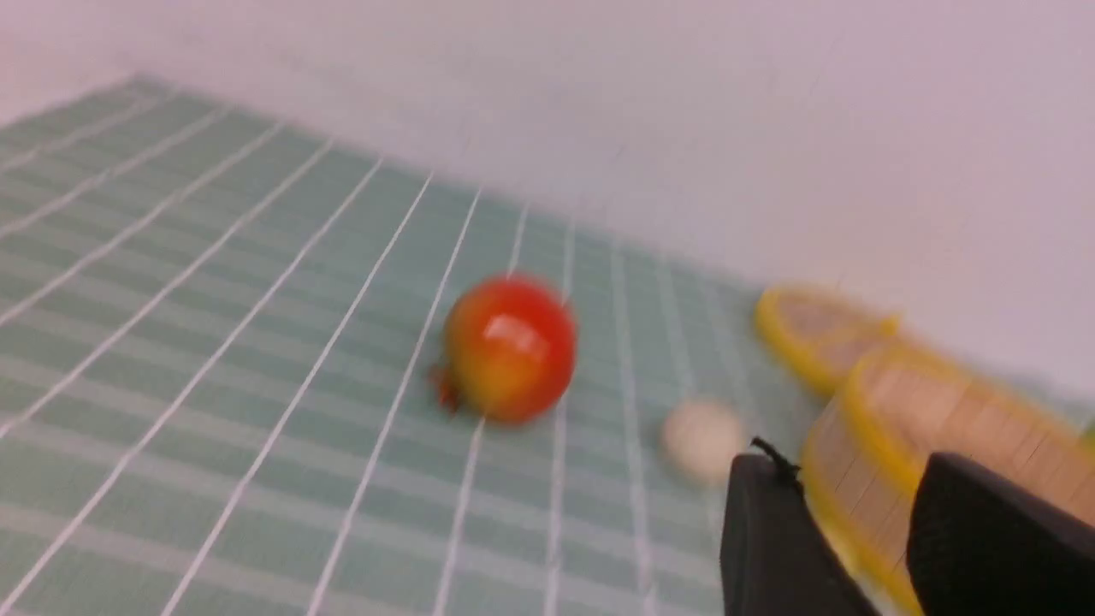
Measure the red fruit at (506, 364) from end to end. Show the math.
Physical size ≈ 8.0 cm
Edge pixels: (498, 420), (520, 277)
Size in the image = sqrt((520 - 498)^2 + (420 - 277)^2) = 145 px
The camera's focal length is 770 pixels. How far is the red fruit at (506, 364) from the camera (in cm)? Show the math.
Depth = focal length * physical size / size in the image = 770 * 8.0 / 145 = 42.5 cm
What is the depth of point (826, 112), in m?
0.646
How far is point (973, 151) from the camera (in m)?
0.653
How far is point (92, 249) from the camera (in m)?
0.457
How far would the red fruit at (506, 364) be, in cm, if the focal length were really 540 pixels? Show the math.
Depth = focal length * physical size / size in the image = 540 * 8.0 / 145 = 29.8 cm
